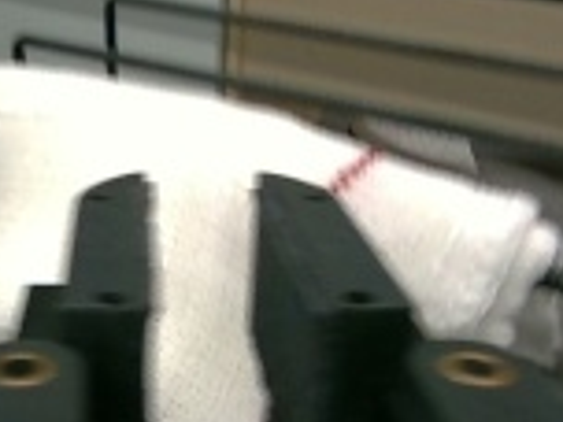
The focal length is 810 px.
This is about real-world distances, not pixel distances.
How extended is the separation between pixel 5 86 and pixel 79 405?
13.7 centimetres

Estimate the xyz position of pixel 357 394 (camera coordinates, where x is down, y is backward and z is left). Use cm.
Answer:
(1.7, -7.8, -0.7)

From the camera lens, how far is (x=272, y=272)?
91 millimetres

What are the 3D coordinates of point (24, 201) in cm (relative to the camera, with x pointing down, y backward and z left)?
(-0.2, -17.5, 5.8)

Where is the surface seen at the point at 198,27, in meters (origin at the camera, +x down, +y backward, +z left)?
(-0.355, -1.549, 0.164)

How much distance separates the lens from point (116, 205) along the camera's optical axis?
0.329 feet

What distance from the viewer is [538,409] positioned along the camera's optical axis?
2.60 inches

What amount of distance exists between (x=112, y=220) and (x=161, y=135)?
3.13 inches

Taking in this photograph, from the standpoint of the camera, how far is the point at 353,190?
15.4cm

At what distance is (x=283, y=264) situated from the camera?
0.087 metres

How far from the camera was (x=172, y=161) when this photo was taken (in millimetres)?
169

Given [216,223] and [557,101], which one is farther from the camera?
[557,101]

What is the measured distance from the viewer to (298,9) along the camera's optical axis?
1510 mm

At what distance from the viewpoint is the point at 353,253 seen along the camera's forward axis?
0.283 feet

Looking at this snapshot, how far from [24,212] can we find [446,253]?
0.090 m

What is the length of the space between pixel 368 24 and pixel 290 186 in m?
1.413

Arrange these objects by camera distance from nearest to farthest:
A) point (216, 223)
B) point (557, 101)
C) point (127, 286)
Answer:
point (127, 286) < point (216, 223) < point (557, 101)

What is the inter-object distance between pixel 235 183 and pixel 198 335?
0.031 meters

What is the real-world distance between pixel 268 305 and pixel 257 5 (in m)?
1.503

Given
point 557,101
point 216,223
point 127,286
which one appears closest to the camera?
point 127,286

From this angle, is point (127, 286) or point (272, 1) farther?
point (272, 1)

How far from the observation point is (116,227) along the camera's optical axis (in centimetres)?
9.3
